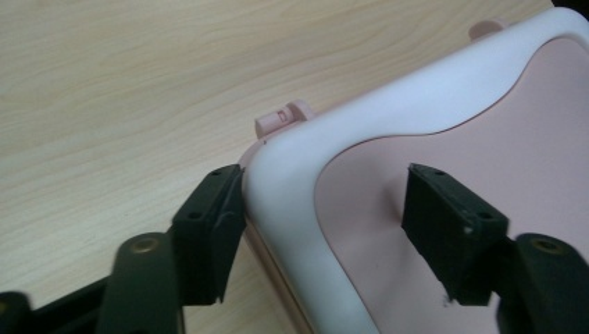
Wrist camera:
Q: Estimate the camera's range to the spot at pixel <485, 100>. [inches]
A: 4.9 in.
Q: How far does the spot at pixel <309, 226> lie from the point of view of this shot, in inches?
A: 3.8 in.
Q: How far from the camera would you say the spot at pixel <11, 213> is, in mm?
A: 203 mm.
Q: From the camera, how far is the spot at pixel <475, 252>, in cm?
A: 6.9 cm.
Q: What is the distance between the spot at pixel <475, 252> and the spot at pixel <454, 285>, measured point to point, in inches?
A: 0.4 in.
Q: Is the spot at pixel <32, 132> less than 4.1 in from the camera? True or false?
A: False.
